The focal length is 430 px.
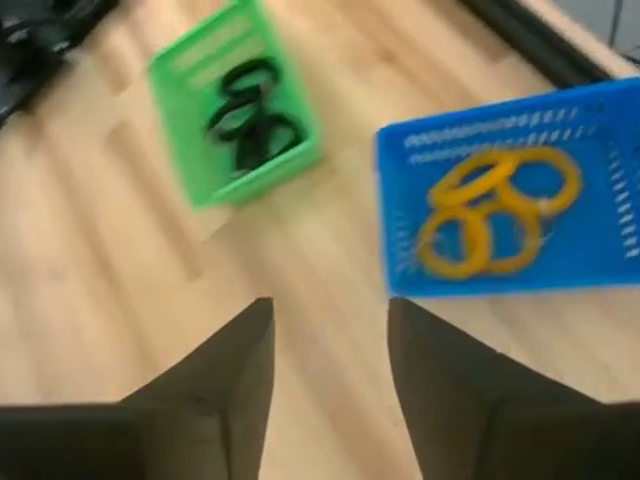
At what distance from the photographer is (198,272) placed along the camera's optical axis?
1.251 ft

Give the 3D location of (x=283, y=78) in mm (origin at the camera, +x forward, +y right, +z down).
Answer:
(383, -33, -144)

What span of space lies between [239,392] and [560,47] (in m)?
0.333

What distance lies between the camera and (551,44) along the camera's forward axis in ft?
1.003

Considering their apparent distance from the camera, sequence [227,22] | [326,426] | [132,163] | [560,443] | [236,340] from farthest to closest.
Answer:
1. [132,163]
2. [227,22]
3. [326,426]
4. [236,340]
5. [560,443]

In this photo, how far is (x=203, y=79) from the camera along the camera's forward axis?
400mm

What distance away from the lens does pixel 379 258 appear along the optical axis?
0.332m

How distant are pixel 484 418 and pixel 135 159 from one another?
436 mm

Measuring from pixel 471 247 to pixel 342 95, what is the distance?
0.167m

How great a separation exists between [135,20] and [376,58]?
28.7 centimetres

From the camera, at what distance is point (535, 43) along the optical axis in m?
0.312

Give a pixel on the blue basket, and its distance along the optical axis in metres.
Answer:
(618,200), 0.282 metres

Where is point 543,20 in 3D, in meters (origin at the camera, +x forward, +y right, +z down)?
(0.308, 0.155, -0.153)

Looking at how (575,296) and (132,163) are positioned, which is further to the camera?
(132,163)

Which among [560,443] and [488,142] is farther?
[488,142]

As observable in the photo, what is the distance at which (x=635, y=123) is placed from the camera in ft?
0.836

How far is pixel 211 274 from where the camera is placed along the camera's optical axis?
0.377 m

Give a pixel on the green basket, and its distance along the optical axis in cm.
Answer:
(184,92), 39.7 cm

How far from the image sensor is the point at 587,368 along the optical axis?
278 millimetres
